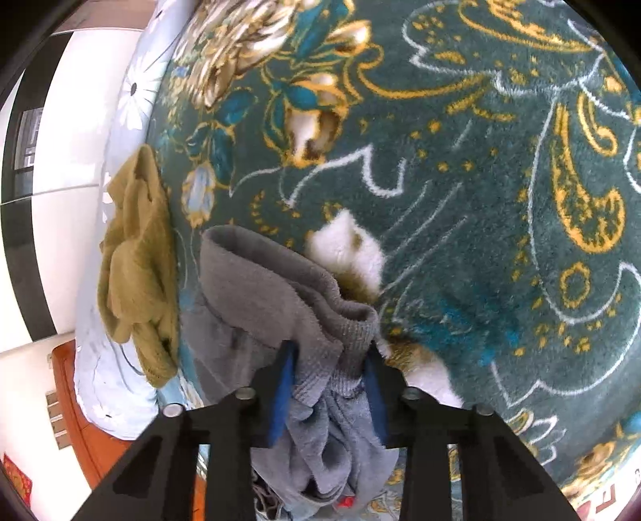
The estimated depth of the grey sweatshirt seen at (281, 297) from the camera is 124 mm.
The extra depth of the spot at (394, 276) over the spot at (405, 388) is 30 mm.
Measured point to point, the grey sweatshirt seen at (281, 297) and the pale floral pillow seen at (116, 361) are 850 mm apart.
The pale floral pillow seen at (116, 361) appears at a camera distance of 581 mm.
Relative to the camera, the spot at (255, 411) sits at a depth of 73 mm.
